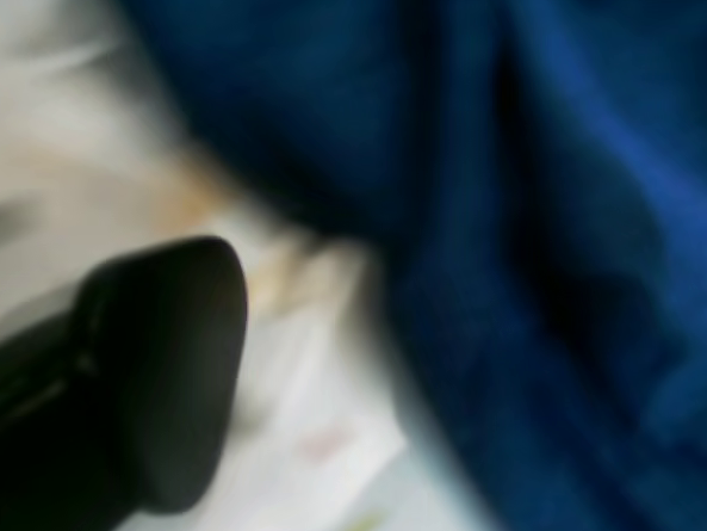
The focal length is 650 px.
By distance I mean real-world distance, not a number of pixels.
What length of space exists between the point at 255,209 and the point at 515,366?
5.8 cm

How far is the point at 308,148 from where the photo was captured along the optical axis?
0.419 ft

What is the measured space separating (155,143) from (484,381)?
0.237ft

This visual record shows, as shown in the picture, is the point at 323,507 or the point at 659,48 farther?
the point at 659,48

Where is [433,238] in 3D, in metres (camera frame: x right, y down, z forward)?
(0.016, -0.005, 0.127)

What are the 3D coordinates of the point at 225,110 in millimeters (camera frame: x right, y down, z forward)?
(-22, -27, 126)

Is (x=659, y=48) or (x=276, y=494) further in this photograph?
(x=659, y=48)

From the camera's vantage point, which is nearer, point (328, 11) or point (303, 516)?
point (303, 516)

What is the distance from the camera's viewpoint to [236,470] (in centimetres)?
11.4

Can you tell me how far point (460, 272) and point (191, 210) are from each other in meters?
0.049

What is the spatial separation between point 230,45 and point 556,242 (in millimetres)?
69

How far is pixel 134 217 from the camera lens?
119 mm

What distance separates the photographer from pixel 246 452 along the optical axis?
11.5 centimetres

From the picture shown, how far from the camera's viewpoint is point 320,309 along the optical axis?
0.123 metres

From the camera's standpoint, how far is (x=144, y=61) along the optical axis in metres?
0.125

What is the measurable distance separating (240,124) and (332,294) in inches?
1.35

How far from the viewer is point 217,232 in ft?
0.402

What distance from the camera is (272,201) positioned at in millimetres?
127

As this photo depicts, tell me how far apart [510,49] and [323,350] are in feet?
0.216

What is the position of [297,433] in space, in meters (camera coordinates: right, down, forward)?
(-0.009, 0.030, 0.117)

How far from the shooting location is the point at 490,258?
127 mm
